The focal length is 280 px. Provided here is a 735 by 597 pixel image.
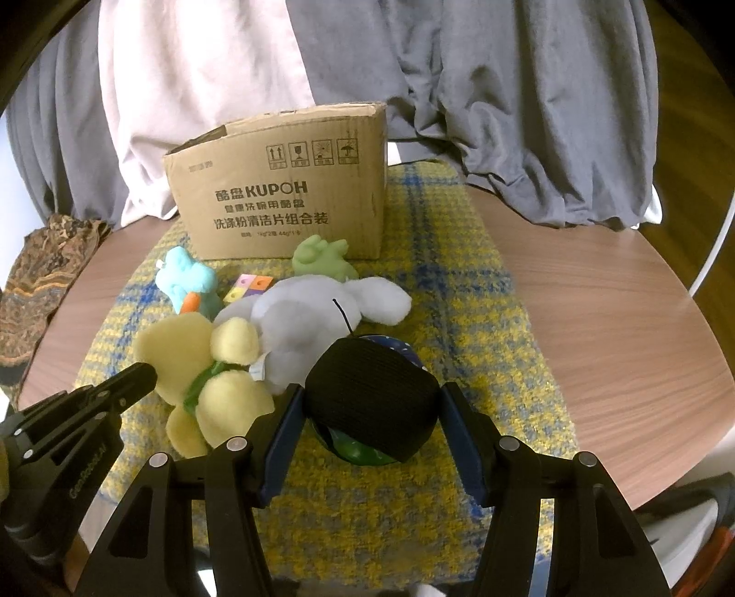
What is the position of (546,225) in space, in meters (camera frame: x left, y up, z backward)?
(-0.266, 0.136, -0.352)

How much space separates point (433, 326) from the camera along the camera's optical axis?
228mm

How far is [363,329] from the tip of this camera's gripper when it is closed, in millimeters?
105

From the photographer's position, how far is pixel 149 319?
0.255m

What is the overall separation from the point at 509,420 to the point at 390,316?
0.113m

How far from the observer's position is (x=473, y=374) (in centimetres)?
19.7

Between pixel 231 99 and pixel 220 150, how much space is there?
312 millimetres

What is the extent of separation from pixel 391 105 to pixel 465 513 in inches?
21.72

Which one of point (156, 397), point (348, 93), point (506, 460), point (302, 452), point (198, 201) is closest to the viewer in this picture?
point (506, 460)

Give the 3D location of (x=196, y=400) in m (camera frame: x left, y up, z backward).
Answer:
(0.104, -0.051, -0.143)

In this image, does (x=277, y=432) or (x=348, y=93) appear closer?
(x=277, y=432)

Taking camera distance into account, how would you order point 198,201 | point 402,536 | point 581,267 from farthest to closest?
point 581,267 > point 198,201 > point 402,536

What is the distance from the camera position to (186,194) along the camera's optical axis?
240mm

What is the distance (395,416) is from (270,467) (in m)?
0.049

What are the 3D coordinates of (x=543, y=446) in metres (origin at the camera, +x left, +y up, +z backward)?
(-0.119, -0.090, -0.153)

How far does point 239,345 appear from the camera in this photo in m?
0.152

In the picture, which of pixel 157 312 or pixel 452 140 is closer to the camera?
pixel 157 312

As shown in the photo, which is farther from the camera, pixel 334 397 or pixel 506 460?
pixel 334 397

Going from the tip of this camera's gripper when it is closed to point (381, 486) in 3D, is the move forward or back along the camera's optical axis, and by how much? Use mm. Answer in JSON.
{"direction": "forward", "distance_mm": 19}

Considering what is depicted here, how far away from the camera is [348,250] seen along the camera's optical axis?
28.4cm

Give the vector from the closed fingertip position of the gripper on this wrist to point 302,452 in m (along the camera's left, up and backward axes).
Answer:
(0.045, -0.052, -0.035)

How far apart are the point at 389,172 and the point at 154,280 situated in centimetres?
43.4

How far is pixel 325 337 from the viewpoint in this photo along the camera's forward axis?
0.173 m

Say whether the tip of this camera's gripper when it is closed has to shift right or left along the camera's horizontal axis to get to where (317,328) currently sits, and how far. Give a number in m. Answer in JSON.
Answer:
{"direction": "left", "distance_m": 0.033}

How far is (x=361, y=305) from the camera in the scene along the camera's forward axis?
0.649ft

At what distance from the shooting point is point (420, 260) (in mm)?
289

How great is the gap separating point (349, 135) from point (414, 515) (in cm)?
26.9
